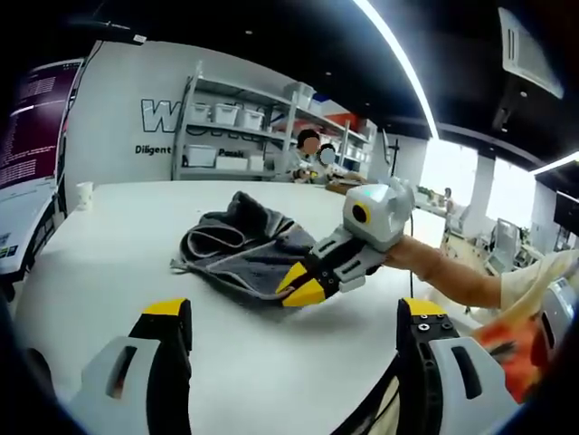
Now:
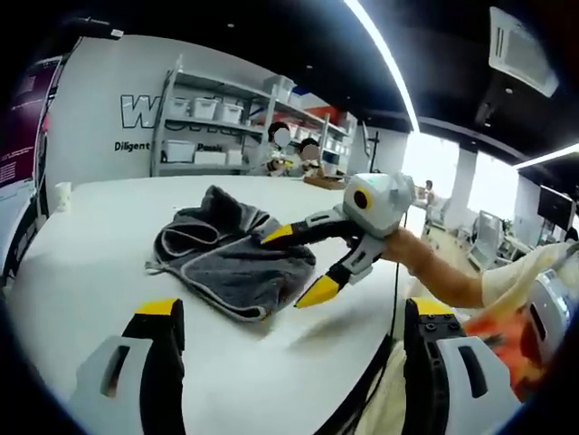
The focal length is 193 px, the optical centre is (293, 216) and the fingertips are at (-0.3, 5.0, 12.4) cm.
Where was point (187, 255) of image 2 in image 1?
[213, 256]
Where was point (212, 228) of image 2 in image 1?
[238, 232]
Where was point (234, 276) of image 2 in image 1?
[259, 278]
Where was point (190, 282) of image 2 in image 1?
[215, 282]
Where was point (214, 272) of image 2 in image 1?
[239, 273]
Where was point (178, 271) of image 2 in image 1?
[204, 271]
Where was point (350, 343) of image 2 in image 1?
[366, 349]
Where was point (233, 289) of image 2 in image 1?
[258, 290]
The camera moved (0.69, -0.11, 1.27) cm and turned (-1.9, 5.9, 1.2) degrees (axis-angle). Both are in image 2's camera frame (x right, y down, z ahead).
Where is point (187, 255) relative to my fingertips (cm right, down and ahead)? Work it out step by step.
In image 1: (213, 256)
Lens distortion: too large to triangulate
Depth: about 28.4 cm
Right of the camera: about -17.7 cm
Down from the camera: about 6.4 cm
Offset = (right, down, depth) - fingertips = (-17.7, 6.4, 28.4) - (-0.3, 5.0, 12.4) = (-17.4, 1.4, 16.0) cm
Between the fingers? no
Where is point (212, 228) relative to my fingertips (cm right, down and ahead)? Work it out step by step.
In image 1: (238, 232)
Lens distortion: small
Without the rotation = (238, 232) rotated by (1.9, -5.9, -1.2) degrees = (216, 227)
Parallax in x = 216 - 212 = 4 px, too small to triangulate
Depth: about 33.3 cm
Right of the camera: about -15.0 cm
Down from the camera: about 2.2 cm
Offset = (right, down, depth) - fingertips = (-15.0, 2.2, 33.3) - (-0.3, 5.0, 12.4) = (-14.7, -2.8, 20.9) cm
Between the fingers? no
